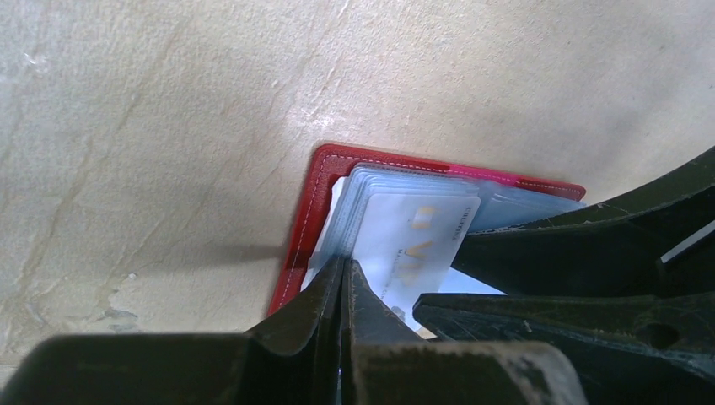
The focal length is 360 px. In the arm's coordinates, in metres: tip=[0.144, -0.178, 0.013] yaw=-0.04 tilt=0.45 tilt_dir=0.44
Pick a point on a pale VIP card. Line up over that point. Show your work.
Pale VIP card: at (413, 227)
Going straight down, the gripper lands at: (334, 247)
Error right in the picture ~ 0.032 m
Error up in the picture ~ 0.010 m
Picture right, in the arm's axes = (cos(yaw), sin(yaw)) = (cos(-0.04), sin(-0.04)) = (0.999, -0.040)
Picture up, in the arm's axes = (-sin(yaw), cos(yaw)) = (0.040, 0.999)
Move = error right * picture right + error up * picture up = 0.032 * (0.999, -0.040) + 0.010 * (0.040, 0.999) = (0.032, 0.009) m
Target = tip + move = (0.144, -0.178) + (0.032, 0.009) = (0.176, -0.169) m
Distance to move = sqrt(0.032**2 + 0.009**2) = 0.033 m
Lined up before the move (within 0.02 m)? 0.033 >= 0.02, so no
